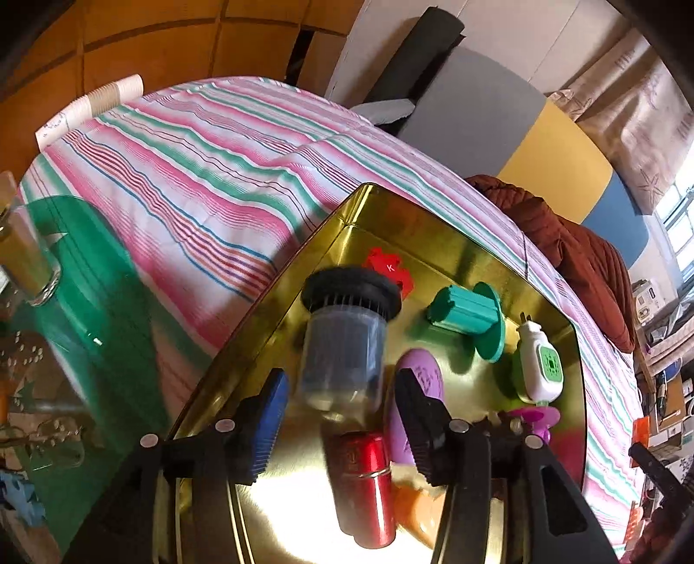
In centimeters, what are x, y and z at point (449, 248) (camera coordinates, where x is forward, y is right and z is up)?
(22.0, 9.6, 4.8)

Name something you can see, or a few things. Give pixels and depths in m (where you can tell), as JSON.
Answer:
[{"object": "black lid", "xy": [351, 287], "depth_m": 0.129}, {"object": "red can", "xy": [366, 481], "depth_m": 0.108}, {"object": "teal spool", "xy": [470, 313], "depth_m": 0.182}, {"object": "gold tray", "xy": [438, 243], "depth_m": 0.220}, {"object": "glass jar", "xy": [26, 260]}]

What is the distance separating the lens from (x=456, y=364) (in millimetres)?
194

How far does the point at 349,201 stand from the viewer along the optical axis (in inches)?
7.30

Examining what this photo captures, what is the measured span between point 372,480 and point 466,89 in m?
1.05

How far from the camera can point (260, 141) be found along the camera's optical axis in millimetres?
280

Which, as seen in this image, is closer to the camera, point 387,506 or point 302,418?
point 387,506

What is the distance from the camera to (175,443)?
0.218 feet

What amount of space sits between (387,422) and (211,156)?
30.1 centimetres

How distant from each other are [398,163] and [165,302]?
0.35 metres

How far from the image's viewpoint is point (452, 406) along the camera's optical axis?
0.570 ft

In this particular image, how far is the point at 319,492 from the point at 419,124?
1029 millimetres

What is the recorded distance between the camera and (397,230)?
0.22m

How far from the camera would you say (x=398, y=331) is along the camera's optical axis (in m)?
0.19

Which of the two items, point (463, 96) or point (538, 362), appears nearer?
point (538, 362)

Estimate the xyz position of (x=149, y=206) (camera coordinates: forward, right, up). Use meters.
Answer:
(0.174, -0.164, 0.083)

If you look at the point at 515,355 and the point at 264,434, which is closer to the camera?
the point at 264,434

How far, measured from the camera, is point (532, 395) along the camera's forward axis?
170mm
